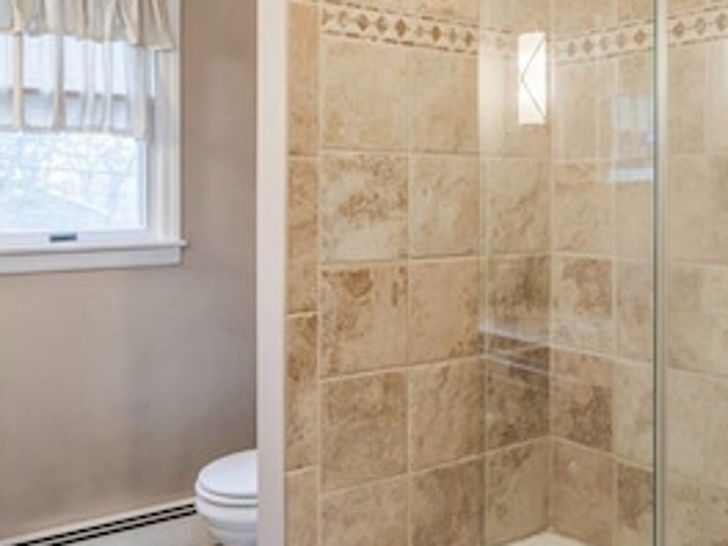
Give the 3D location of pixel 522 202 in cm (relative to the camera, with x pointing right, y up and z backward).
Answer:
(41, 18, -196)

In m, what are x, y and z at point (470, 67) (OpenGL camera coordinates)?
(0.27, 0.53, -1.95)

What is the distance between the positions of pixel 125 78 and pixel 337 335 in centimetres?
138

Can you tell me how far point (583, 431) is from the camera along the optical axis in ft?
6.68

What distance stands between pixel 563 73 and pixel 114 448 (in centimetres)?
190

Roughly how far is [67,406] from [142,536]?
52cm

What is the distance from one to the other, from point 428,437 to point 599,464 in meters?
0.45

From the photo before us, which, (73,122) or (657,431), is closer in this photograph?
(657,431)

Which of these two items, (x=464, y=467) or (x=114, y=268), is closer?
(x=464, y=467)

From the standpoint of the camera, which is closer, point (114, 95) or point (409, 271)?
point (409, 271)

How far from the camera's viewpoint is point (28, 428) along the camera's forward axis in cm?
255

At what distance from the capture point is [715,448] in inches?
68.8

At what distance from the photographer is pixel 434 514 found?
6.54 ft

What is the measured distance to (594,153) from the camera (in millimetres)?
1852

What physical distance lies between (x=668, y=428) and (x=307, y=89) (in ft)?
3.74

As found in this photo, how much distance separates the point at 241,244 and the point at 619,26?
161 centimetres

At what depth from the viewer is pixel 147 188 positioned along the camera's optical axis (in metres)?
2.75

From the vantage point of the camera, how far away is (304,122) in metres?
1.72

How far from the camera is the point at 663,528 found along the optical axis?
1.80 meters

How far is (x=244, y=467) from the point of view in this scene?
245 centimetres

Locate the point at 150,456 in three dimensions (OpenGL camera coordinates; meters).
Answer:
(-0.73, -0.62, -2.77)
